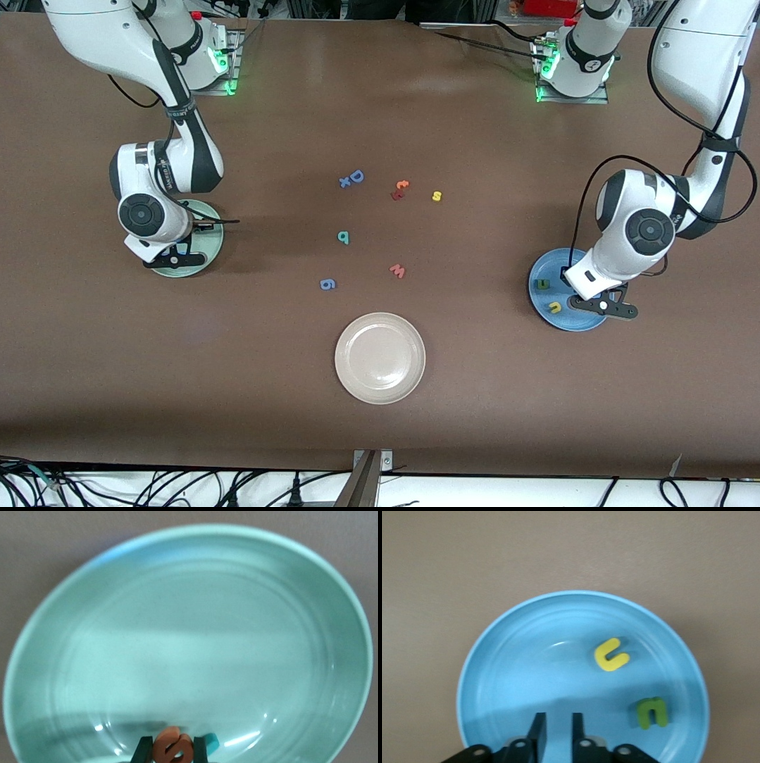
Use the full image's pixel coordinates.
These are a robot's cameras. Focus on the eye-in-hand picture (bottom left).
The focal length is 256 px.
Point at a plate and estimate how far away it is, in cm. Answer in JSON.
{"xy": [189, 634], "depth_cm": 14.0}
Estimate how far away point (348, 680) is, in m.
0.15
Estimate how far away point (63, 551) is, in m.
0.12
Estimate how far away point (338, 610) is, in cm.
13.2
